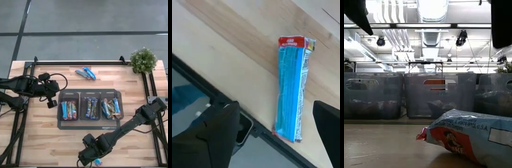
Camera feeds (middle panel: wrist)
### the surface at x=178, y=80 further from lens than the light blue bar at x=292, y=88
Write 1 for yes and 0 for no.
1

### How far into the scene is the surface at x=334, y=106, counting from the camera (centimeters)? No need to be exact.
Roughly 17 cm.

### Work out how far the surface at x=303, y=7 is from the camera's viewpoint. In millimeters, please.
Roughly 147 mm.

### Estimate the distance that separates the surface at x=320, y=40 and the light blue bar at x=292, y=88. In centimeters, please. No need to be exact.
Roughly 6 cm.

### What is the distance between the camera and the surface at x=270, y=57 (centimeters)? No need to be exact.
Roughly 17 cm.

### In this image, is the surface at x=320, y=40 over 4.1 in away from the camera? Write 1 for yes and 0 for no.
1

